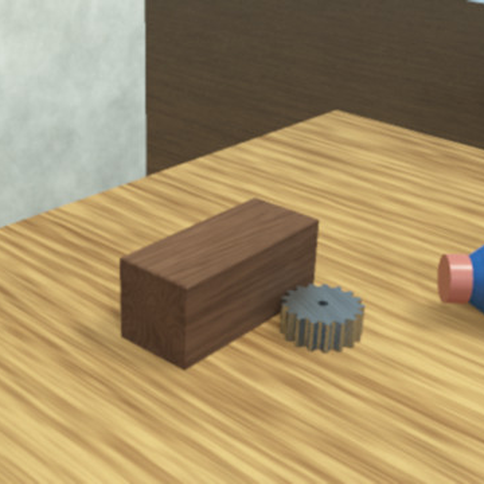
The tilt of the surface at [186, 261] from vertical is 90°.
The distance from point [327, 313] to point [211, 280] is 0.078 meters.
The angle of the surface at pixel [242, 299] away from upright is 0°.
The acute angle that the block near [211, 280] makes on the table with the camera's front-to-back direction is 38°.
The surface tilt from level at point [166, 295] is 90°.
